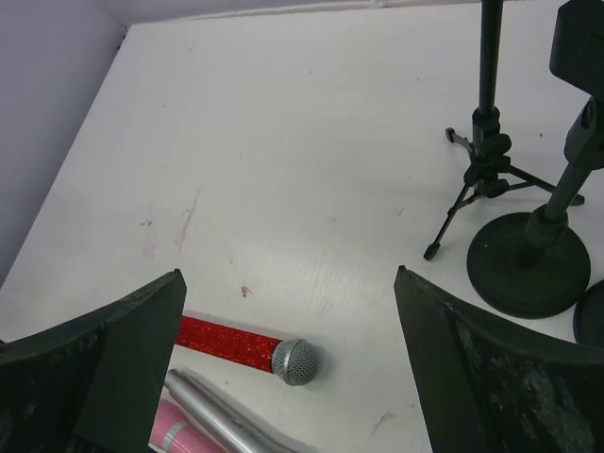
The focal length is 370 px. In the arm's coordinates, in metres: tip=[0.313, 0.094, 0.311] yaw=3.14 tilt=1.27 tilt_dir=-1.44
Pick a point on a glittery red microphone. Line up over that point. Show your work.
Glittery red microphone: pixel (293, 359)
Where the gripper would land: (405, 336)
Offset right in the image ≈ -0.113 m
Offset up in the image ≈ -0.022 m
Image right, in the arm's axes = (cos(yaw), sin(yaw)) = (cos(3.14), sin(3.14)) = (-1.000, 0.002)
Image up, in the arm's axes = (-sin(yaw), cos(yaw)) = (-0.002, -1.000)
Move = offset right × image right + offset up × image up = -0.113 × (-1.000, 0.002) + (-0.022) × (-0.002, -1.000) = (0.113, 0.022) m
Goal = tip + move = (0.313, 0.094) + (0.113, 0.022) = (0.426, 0.116) m
Length of the move = √(0.113² + 0.022²) = 0.115 m
Lined up before moving (within 0.02 m)? 0.115 ≥ 0.02, so no
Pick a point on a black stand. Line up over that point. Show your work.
Black stand: pixel (487, 148)
Where the gripper would land: (405, 336)
Offset right in the image ≈ 0.101 m
Offset up in the image ≈ 0.127 m
Image right, in the arm's axes = (cos(yaw), sin(yaw)) = (cos(3.14), sin(3.14)) = (-1.000, 0.002)
Image up, in the arm's axes = (-sin(yaw), cos(yaw)) = (-0.002, -1.000)
Move = offset right × image right + offset up × image up = 0.101 × (-1.000, 0.002) + 0.127 × (-0.002, -1.000) = (-0.101, -0.127) m
Goal = tip + move = (0.313, 0.094) + (-0.101, -0.127) = (0.212, -0.033) m
Length of the move = √((-0.101)² + (-0.127)²) = 0.162 m
Lined up before moving (within 0.02 m)? 0.162 ≥ 0.02, so no
